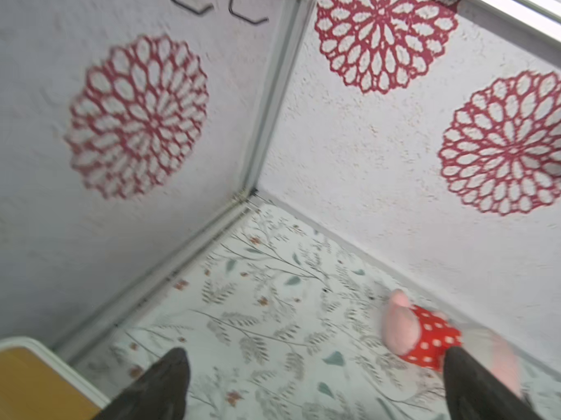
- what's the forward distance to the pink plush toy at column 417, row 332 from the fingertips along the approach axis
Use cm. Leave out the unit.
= 18
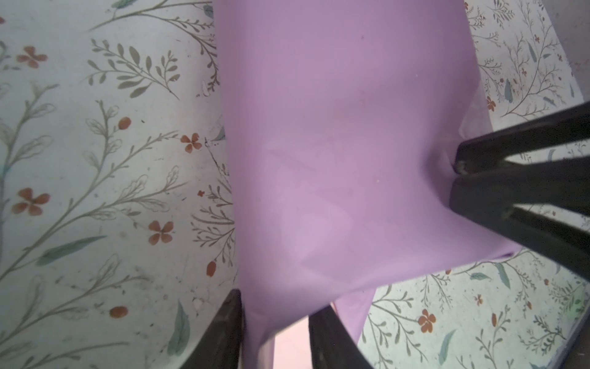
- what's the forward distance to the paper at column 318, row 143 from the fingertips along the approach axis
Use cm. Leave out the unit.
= 1
